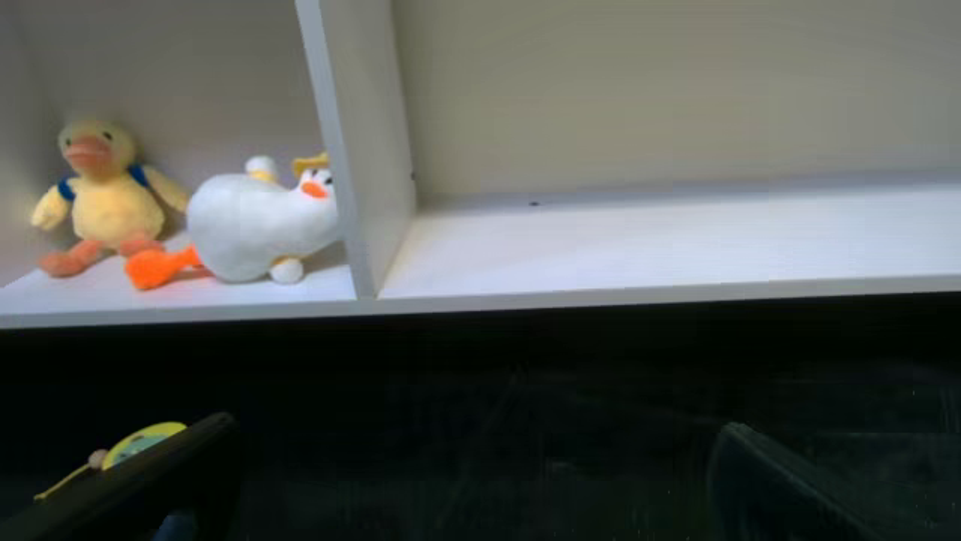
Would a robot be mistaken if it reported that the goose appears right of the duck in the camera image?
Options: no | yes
no
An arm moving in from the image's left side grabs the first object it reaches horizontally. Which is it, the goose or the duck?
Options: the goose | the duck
the duck
